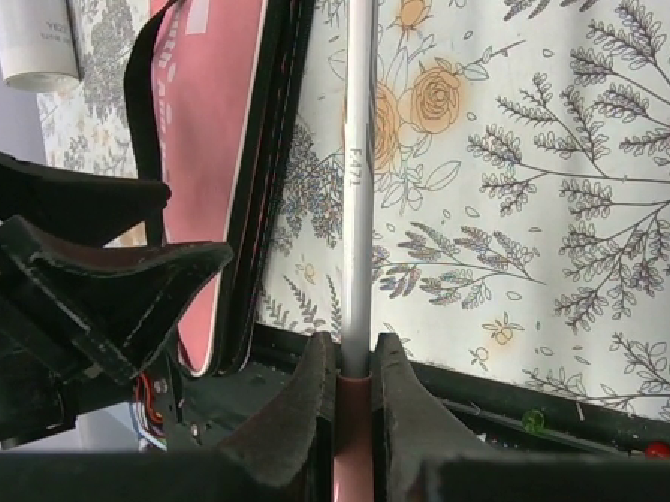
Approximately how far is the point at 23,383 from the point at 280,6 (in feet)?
1.21

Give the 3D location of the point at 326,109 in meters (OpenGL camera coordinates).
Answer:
(-0.004, 0.070, -0.294)

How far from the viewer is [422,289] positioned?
258 millimetres

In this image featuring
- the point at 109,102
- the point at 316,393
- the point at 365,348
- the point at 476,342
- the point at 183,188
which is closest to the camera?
the point at 316,393

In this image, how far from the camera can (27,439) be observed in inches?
18.99

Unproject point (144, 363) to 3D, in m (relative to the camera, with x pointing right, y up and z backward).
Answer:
(-0.093, -0.055, -0.288)

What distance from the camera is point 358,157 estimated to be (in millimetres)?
128

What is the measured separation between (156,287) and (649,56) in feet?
0.72

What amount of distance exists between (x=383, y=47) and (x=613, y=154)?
0.12 meters

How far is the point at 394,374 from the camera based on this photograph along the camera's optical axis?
0.366 ft

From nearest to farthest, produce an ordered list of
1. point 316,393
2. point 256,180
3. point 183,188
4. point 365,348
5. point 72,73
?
1. point 316,393
2. point 365,348
3. point 256,180
4. point 183,188
5. point 72,73

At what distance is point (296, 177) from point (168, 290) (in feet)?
0.30

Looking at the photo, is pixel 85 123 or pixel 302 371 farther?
pixel 85 123

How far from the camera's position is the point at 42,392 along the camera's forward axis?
0.48 m

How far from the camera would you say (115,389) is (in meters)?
0.54

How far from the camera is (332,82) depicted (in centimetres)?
28.7

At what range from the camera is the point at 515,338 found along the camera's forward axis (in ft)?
0.73

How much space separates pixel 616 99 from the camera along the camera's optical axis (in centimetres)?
18.0

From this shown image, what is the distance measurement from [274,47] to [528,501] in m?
0.28

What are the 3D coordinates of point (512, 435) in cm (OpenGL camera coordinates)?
(7.2, -7.5, -23.0)

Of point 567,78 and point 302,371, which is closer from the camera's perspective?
point 302,371

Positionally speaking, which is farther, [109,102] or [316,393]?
[109,102]
